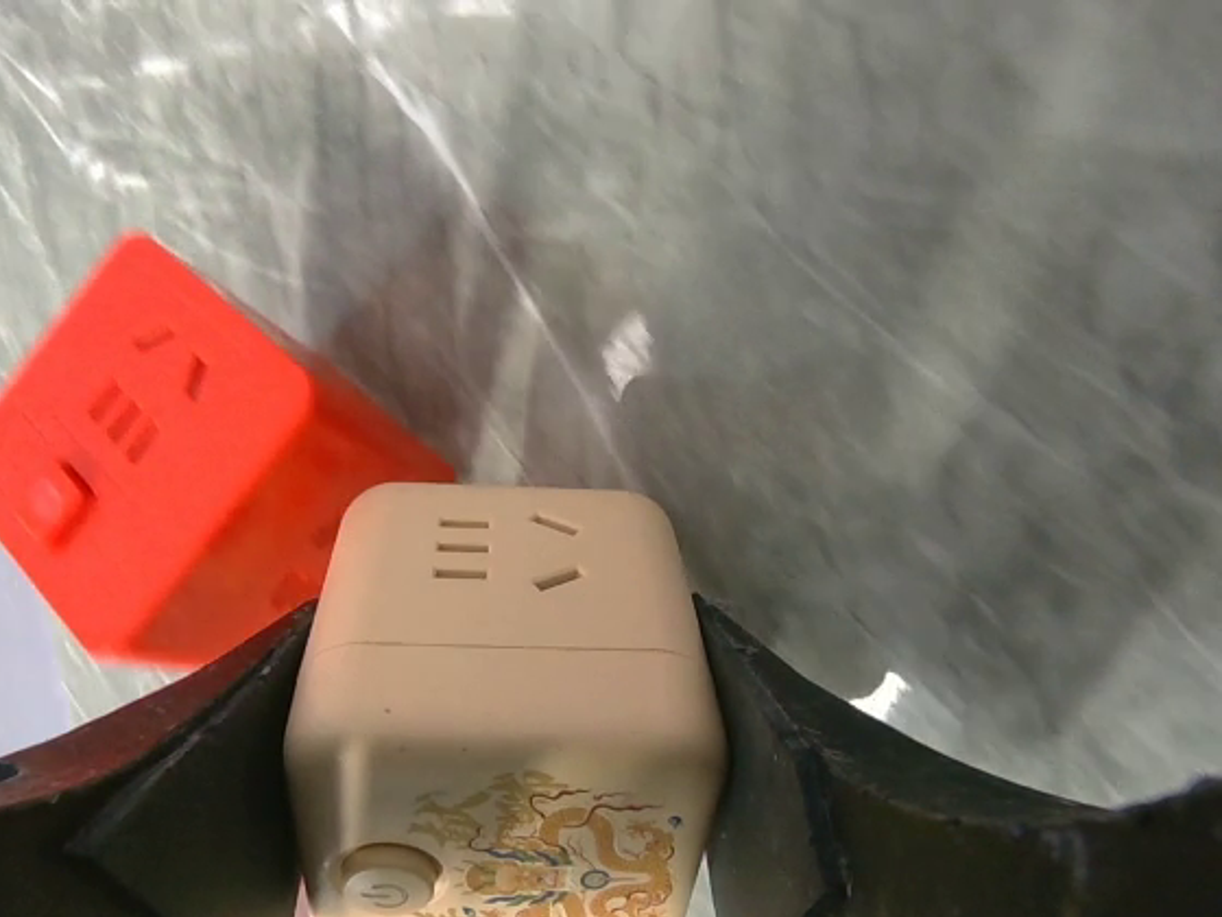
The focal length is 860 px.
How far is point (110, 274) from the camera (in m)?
0.156
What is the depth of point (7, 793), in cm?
6.8
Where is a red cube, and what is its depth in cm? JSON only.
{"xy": [166, 468], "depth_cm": 14.2}
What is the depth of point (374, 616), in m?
0.115
